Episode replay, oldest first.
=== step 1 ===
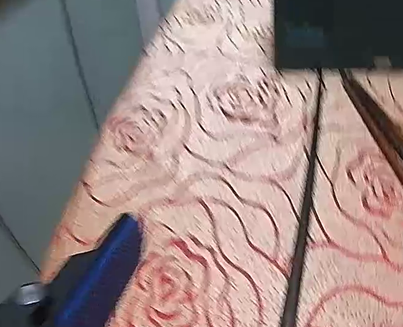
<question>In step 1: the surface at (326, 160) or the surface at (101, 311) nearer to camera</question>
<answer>The surface at (101, 311).</answer>
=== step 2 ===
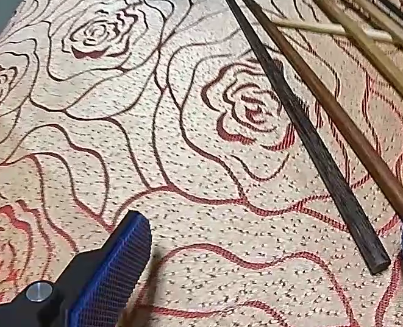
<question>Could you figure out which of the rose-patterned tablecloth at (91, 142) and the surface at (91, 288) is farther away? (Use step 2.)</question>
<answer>The rose-patterned tablecloth at (91, 142).</answer>
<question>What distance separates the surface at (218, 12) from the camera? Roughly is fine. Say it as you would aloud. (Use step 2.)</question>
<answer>Twenty-five centimetres.</answer>
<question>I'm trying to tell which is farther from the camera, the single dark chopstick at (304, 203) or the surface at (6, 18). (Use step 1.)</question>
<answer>The surface at (6, 18).</answer>
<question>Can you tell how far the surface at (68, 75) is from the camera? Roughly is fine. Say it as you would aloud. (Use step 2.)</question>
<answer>Twenty-three centimetres.</answer>
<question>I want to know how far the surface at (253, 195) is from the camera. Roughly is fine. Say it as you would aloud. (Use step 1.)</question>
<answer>Twenty-three centimetres.</answer>
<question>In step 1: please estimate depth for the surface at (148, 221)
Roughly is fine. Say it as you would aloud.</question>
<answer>Twenty-two centimetres.</answer>
